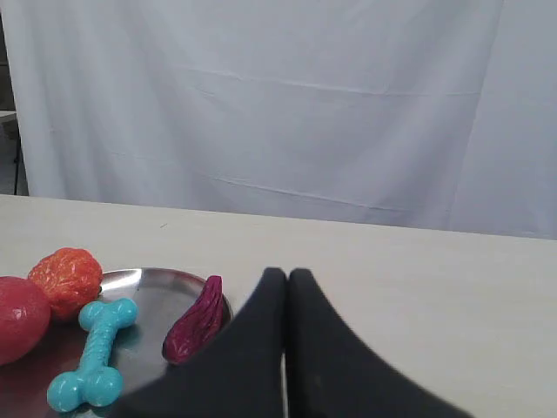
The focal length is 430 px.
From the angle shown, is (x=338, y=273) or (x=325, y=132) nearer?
(x=338, y=273)

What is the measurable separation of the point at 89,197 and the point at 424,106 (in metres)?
0.794

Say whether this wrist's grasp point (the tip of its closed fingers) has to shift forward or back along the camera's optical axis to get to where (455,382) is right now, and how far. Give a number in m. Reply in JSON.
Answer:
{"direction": "forward", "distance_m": 0.268}

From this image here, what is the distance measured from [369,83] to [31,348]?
2.382 feet

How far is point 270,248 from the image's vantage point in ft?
2.082

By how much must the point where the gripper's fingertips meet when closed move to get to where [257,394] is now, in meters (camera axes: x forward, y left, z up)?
(-0.061, 0.004, 0.006)

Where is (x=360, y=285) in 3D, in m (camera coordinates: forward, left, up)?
(0.537, -0.104, -0.117)

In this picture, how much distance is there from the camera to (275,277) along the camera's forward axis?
0.110 m

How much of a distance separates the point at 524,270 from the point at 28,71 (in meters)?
0.986

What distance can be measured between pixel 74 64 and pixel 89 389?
775 millimetres

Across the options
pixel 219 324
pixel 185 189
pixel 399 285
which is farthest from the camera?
pixel 185 189

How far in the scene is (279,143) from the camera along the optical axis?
0.955 metres

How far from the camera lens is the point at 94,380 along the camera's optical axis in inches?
14.45

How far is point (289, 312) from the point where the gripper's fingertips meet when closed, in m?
0.023

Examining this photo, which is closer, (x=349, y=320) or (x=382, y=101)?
(x=349, y=320)

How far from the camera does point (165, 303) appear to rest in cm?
50.8

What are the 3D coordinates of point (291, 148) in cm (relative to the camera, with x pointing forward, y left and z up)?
(95.5, -2.9, 9.7)

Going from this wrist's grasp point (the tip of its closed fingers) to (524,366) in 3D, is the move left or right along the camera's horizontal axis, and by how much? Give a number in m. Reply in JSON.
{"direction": "right", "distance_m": 0.228}

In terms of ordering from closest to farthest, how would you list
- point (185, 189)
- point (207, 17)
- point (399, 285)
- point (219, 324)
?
1. point (219, 324)
2. point (399, 285)
3. point (207, 17)
4. point (185, 189)

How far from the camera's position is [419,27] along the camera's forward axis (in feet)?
2.682

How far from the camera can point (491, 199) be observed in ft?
2.953

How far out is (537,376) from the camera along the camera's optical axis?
1.285 feet

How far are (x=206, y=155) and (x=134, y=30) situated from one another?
0.980 ft

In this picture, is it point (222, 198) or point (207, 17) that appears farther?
point (222, 198)

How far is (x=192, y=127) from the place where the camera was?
3.162ft

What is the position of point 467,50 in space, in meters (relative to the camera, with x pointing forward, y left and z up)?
(0.807, -0.354, 0.264)

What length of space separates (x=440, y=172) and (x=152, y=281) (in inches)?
25.08
